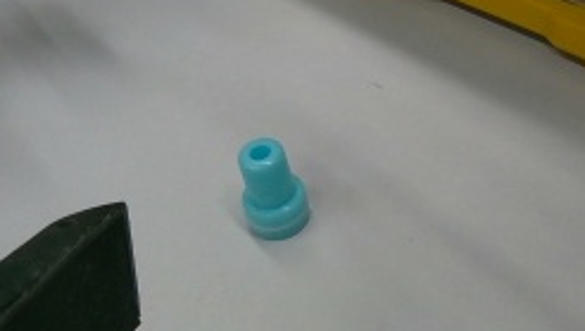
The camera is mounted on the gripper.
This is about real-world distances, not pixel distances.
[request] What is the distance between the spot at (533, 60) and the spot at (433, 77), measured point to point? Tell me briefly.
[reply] 0.051 m
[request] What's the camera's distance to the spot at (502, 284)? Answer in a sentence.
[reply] Its depth is about 0.174 m.
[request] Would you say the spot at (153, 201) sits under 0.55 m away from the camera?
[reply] yes
